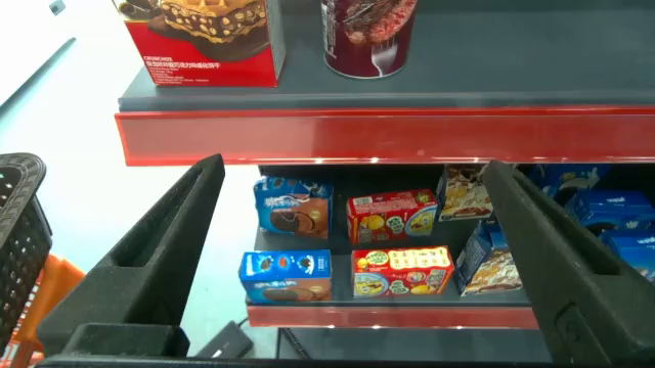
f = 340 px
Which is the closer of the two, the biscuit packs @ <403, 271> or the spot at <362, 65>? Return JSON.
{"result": "spot at <362, 65>"}

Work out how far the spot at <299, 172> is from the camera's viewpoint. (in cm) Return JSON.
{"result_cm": 64.3}

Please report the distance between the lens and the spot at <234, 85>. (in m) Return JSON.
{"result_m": 0.245}

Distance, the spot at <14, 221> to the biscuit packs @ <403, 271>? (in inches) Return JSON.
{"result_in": 16.6}

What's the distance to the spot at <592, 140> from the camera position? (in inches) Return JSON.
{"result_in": 9.2}

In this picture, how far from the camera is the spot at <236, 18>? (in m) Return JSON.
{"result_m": 0.210}

